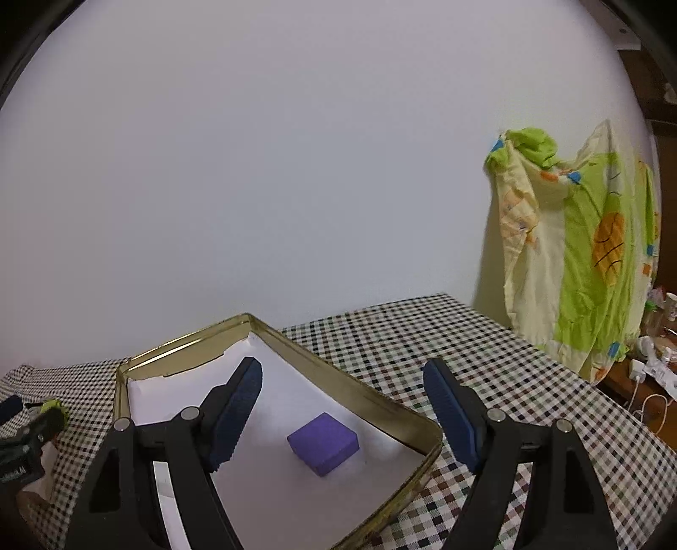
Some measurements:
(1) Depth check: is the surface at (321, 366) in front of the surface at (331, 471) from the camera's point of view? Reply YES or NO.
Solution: NO.
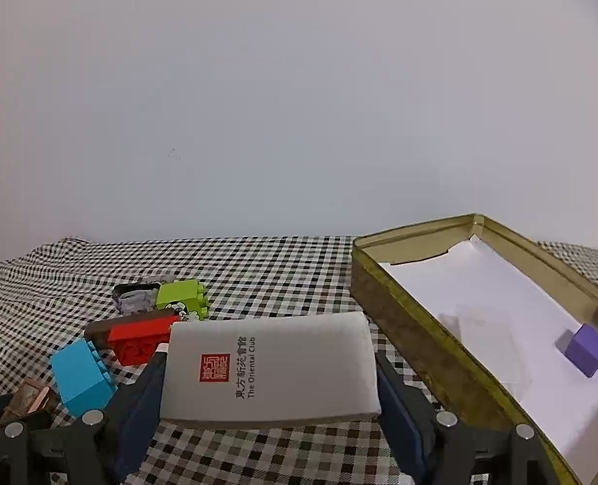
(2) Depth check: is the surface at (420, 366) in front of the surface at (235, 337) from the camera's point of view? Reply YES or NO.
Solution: NO.
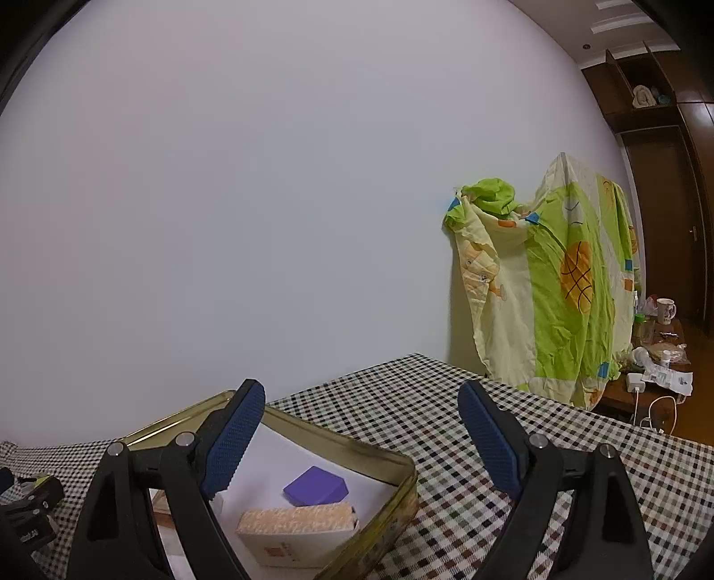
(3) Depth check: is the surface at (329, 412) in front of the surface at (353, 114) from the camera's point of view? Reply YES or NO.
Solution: YES.
